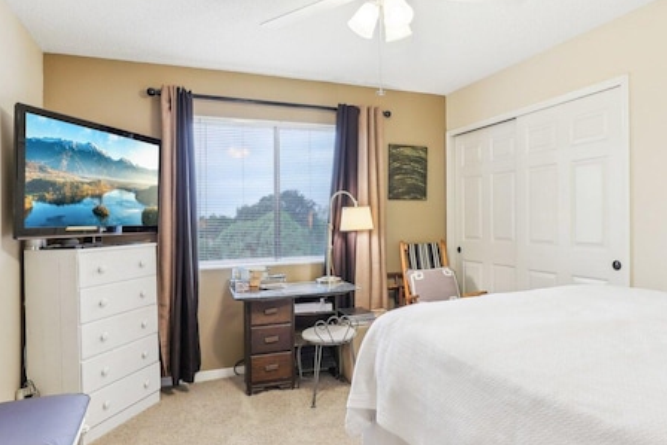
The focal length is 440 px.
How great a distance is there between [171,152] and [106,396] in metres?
1.79

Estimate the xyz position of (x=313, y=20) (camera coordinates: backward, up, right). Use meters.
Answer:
(-2.84, 1.30, -0.12)

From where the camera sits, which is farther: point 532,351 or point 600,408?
point 532,351

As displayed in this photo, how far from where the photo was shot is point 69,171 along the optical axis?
9.21 ft

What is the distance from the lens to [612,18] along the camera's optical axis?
2.74 metres

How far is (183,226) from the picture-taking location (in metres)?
3.56

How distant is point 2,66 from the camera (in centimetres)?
255

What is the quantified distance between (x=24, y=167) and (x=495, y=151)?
348 cm

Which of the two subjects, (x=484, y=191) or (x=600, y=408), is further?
(x=484, y=191)

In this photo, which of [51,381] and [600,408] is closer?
[600,408]

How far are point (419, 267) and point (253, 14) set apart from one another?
2.65 metres

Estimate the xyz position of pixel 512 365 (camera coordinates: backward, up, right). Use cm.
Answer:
(-122, -40, 50)

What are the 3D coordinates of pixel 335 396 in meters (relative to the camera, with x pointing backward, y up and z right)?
(-3.30, -1.29, 0.02)

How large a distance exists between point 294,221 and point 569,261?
229cm

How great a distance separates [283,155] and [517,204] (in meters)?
2.08

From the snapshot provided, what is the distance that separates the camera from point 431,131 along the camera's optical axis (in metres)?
4.50

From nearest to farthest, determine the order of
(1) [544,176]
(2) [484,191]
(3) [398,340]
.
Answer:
1. (3) [398,340]
2. (1) [544,176]
3. (2) [484,191]

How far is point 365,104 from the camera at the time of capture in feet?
13.9

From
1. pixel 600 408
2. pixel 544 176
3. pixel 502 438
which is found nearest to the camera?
pixel 600 408

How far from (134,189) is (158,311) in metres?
0.95

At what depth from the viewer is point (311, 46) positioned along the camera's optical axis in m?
3.27

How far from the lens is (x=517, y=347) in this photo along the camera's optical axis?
1330 mm

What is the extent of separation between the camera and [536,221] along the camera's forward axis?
3.45 metres
